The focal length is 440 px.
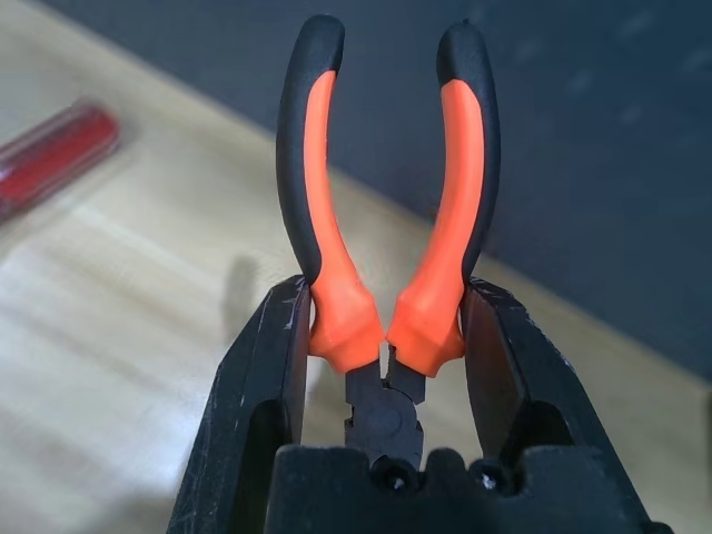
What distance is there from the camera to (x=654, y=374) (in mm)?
255

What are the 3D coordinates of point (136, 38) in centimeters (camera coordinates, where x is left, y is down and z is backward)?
(11.8, -12.4, -24.5)

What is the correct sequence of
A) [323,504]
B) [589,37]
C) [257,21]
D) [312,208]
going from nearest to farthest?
[323,504] → [312,208] → [589,37] → [257,21]

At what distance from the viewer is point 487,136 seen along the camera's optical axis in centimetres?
11.7

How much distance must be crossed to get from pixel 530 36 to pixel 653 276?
141 mm

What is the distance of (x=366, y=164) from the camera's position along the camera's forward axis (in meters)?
0.246

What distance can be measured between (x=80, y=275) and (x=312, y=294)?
5.23 inches

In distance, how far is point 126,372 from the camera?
0.179 m

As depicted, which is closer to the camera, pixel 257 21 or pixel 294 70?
pixel 294 70

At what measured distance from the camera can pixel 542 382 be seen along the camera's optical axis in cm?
8.4

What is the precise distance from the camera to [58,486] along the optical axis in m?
0.153

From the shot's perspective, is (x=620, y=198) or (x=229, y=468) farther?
(x=620, y=198)

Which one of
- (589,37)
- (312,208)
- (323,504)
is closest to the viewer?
(323,504)

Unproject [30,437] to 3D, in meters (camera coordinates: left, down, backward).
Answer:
(0.115, 0.063, -0.158)

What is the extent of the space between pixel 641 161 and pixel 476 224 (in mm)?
117

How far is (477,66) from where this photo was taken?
0.384 feet

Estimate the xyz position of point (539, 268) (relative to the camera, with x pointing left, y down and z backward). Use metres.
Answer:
(-0.109, 0.003, -0.252)

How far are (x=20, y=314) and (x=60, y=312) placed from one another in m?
0.014

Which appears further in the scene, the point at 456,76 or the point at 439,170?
the point at 439,170

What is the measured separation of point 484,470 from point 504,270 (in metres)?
0.212

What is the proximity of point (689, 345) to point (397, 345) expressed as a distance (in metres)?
0.220

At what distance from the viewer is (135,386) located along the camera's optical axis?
17.7 cm

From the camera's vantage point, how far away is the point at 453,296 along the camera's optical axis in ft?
0.394
